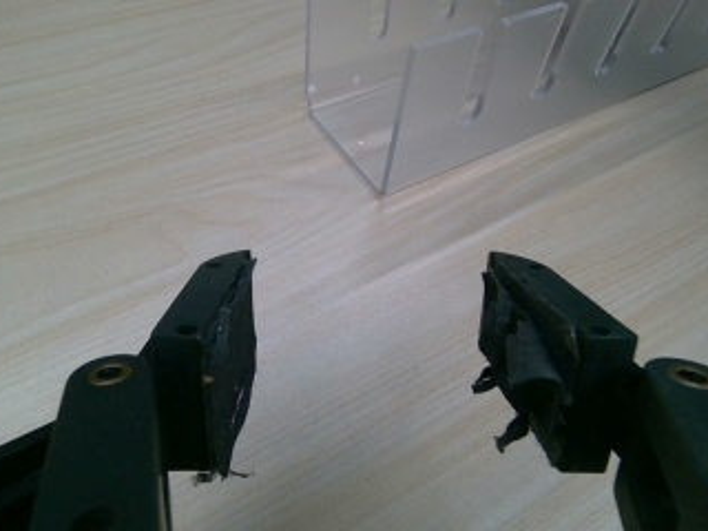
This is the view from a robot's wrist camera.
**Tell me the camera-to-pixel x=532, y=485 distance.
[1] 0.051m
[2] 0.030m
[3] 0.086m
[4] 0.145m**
[4] 0.145m

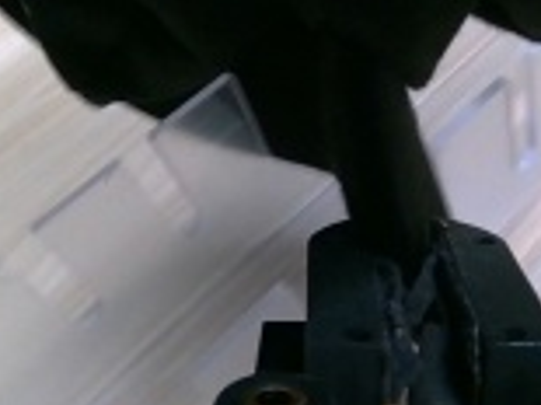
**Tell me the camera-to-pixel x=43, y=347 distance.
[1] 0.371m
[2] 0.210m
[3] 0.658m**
[2] 0.210m

